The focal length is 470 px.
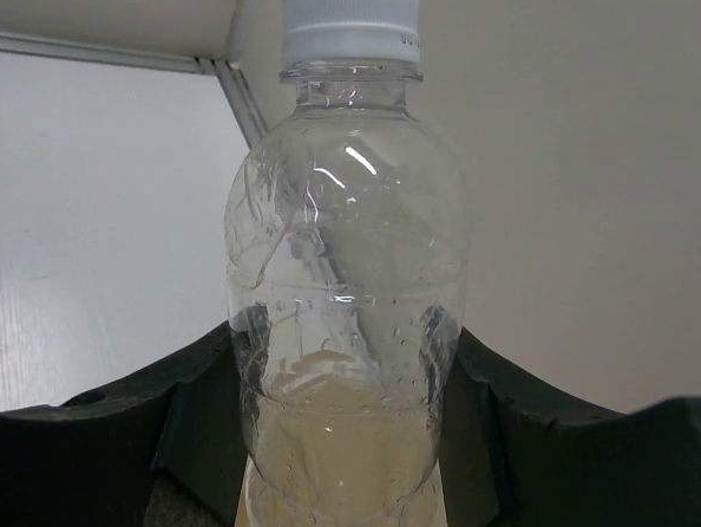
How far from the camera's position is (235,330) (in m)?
0.117

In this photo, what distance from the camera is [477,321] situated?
0.501 metres

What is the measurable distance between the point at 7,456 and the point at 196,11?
0.912 m

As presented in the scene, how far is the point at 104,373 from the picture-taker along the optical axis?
0.482 m

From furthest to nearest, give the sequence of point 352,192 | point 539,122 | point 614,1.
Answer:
point 539,122
point 614,1
point 352,192

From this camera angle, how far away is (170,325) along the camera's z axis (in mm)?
541

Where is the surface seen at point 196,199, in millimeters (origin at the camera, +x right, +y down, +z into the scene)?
(-217, -91, 658)

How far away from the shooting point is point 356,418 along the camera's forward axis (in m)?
0.110

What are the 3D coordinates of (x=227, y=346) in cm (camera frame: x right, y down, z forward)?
(-3.0, 2.0, 11.3)

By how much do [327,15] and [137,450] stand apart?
0.278 ft

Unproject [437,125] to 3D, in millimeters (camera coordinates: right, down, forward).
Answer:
(97, -153, 510)

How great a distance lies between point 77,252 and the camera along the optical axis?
0.539 metres

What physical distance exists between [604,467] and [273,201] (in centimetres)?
7.8

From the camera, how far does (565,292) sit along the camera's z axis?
413mm

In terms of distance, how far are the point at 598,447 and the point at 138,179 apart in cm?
67.8

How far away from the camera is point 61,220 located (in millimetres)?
552

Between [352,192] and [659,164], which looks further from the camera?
[659,164]

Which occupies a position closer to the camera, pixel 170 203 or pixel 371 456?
pixel 371 456

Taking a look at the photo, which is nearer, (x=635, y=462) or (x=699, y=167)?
(x=635, y=462)

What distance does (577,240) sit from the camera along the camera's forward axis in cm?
39.8

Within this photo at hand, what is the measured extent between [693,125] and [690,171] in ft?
0.106

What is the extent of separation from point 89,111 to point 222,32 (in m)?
0.318

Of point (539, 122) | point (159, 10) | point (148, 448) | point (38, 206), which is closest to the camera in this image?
point (148, 448)
